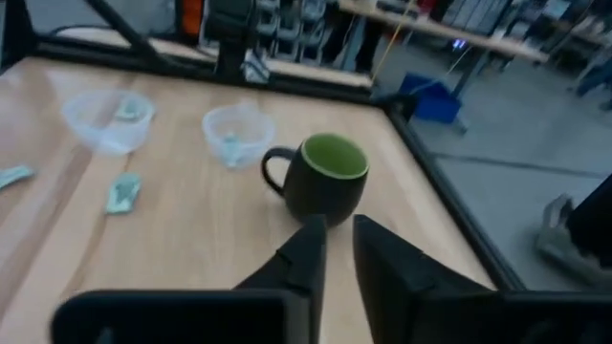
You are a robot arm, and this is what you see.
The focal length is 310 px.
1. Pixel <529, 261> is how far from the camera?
1.66 m
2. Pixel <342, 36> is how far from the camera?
2.36 m
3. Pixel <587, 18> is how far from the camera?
4.51 m
